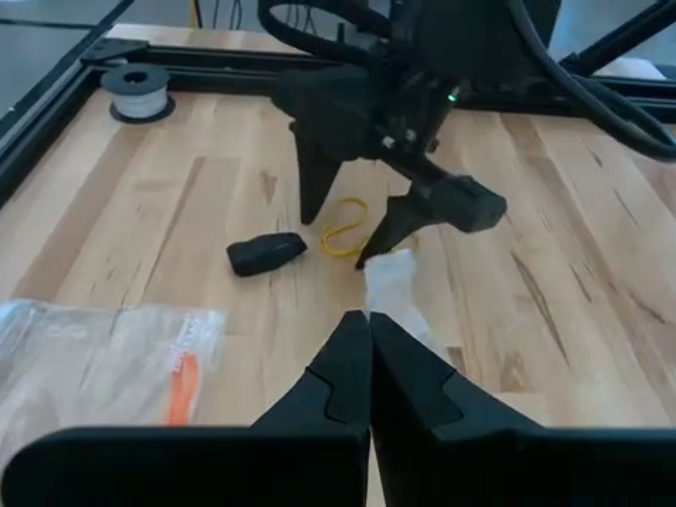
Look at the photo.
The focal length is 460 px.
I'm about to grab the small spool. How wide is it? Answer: 0.054 metres
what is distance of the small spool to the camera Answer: 0.474 metres
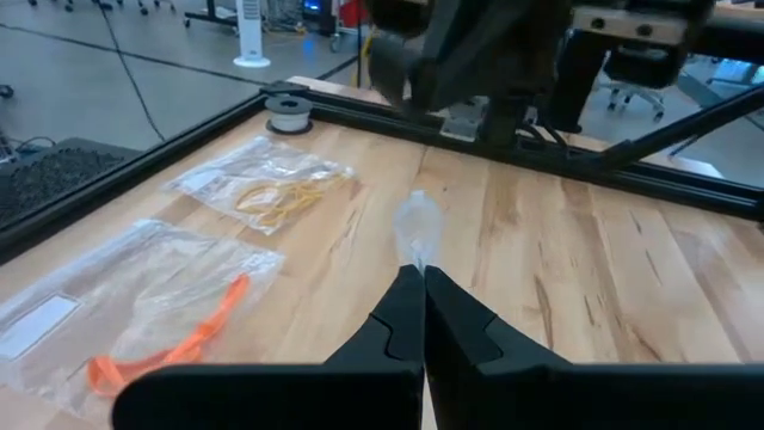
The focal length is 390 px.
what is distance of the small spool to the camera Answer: 0.557 metres
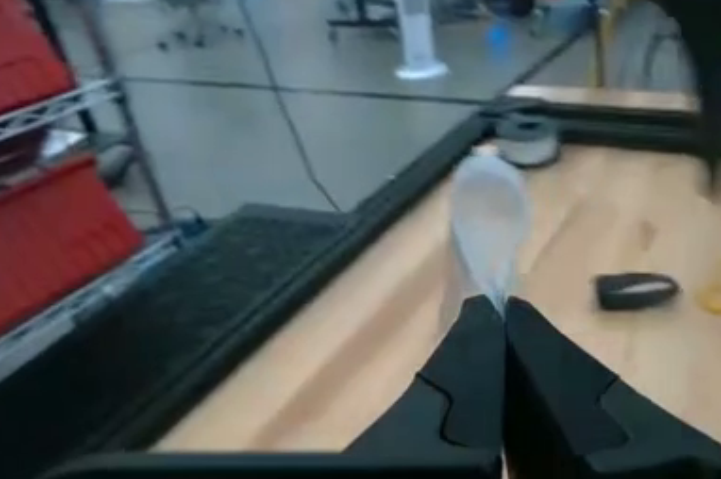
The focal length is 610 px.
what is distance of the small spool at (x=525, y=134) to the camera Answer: 0.635 metres
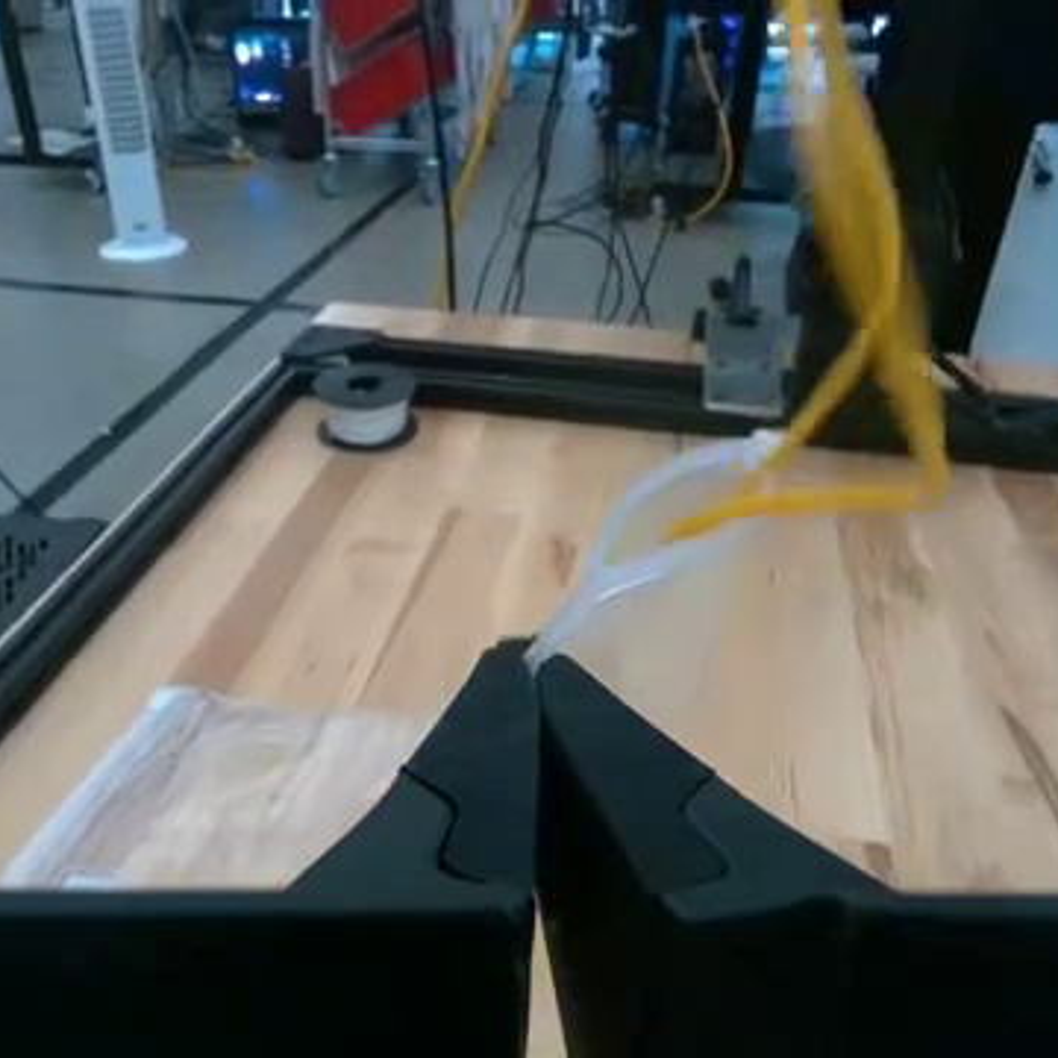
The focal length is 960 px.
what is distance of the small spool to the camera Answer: 0.615 metres
